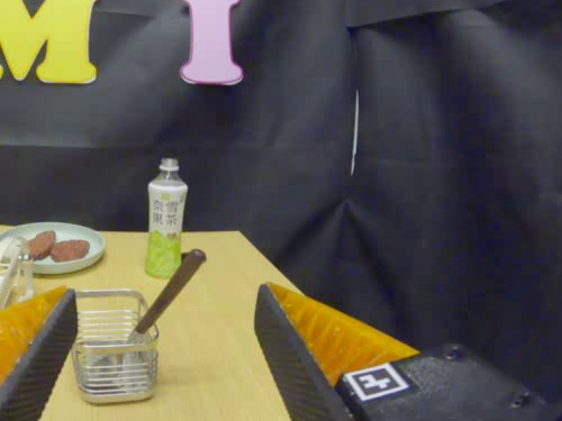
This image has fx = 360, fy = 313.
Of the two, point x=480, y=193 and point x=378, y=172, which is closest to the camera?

point x=480, y=193

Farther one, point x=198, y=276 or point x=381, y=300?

point x=381, y=300

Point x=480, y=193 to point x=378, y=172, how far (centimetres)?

approximately 31.1cm

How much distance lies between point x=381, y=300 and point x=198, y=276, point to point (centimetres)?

approximately 58.6cm

